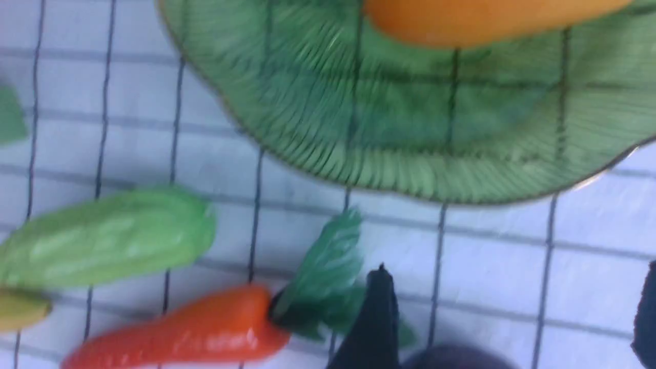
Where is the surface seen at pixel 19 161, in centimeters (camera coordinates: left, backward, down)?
(19.5, -28.6, -1.9)

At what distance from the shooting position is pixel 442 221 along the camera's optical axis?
8.83 inches

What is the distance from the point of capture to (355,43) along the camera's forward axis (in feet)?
0.767

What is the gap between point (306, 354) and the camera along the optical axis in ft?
0.787

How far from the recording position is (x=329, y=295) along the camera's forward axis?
0.220 meters

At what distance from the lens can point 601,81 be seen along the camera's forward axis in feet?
0.668

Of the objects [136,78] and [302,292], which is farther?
[136,78]

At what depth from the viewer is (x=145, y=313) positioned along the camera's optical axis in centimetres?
26.3

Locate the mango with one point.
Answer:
(487, 20)

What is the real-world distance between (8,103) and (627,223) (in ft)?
1.114

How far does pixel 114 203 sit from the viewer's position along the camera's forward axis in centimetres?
21.8

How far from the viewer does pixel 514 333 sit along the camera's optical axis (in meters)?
0.216

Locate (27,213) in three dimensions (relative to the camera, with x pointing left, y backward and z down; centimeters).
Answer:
(18.8, -28.4, 1.2)

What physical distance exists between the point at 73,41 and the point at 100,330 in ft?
0.561

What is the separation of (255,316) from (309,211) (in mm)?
58

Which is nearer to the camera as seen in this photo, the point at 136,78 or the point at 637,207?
the point at 637,207

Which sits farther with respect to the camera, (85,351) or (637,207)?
(85,351)

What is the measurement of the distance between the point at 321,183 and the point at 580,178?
11.8 centimetres
